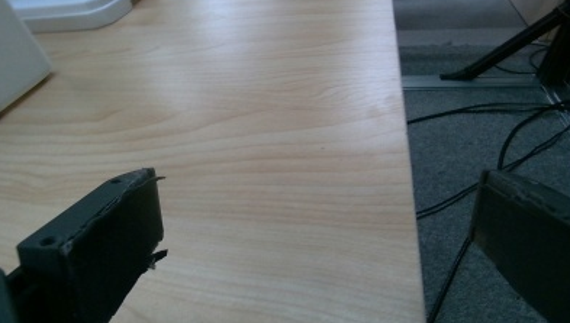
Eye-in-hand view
Is point (559,131) more distant from the camera than 2.4 m?
Options: No | Yes
No
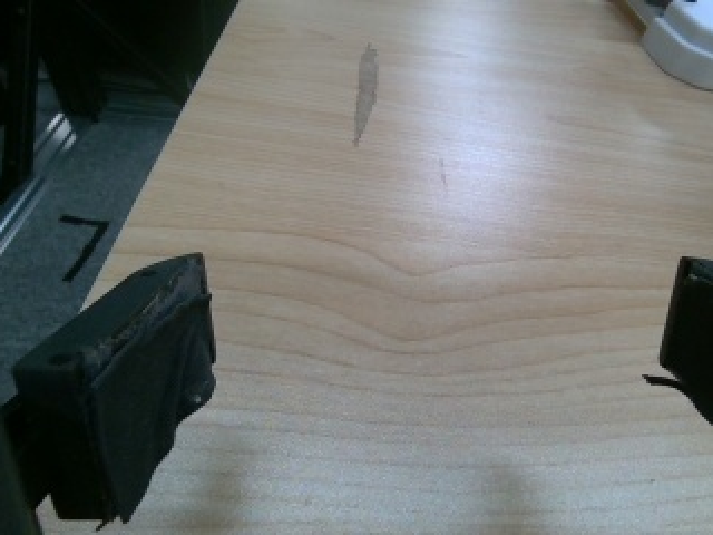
Is point (299,397) more distant from the camera than 0.05 m?
Options: Yes | No
Yes
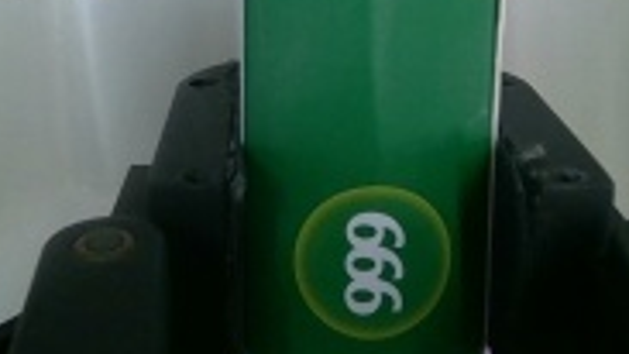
Is point (448,276) more distant from the camera than 0.04 m?
Options: Yes | No
Yes
